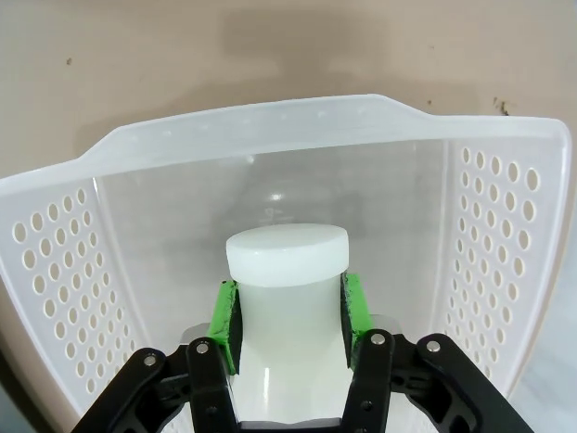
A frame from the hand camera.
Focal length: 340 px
Determine whether the point at (458, 323) is positioned farther from the camera than the frosted-white translucent conical flask at (288, 257). Answer yes or no.
Yes
Say how much deeper the point at (241, 290) sits than the point at (462, 121). A rough figure will do. Tell me briefly.
by 5 centimetres
Find the depth of the point at (423, 8). A rough figure will do. Tell me briefly.
The point at (423, 8) sits about 13 centimetres away.
distance from camera to the point at (265, 76)? A rough figure will do. Tell me briefly.
Looks like 14 centimetres.
How far does the point at (435, 89) lie from the point of view of this shot? A rough figure will do. Tell me briefly.
I'd say 15 centimetres.
Need depth of the point at (355, 91) from the camera. A rough figure will do. Tell me briefly.
15 centimetres.
